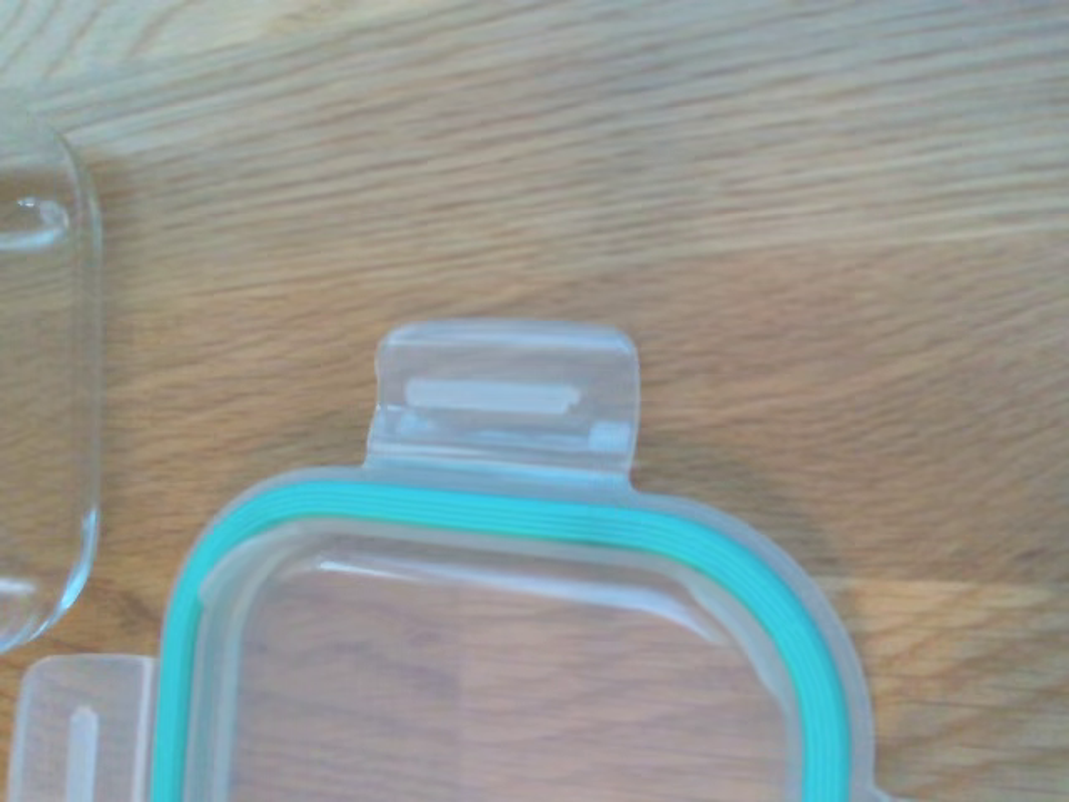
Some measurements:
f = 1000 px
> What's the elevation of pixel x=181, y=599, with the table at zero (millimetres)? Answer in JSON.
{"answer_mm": 0}
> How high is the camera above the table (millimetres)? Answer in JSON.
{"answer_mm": 161}
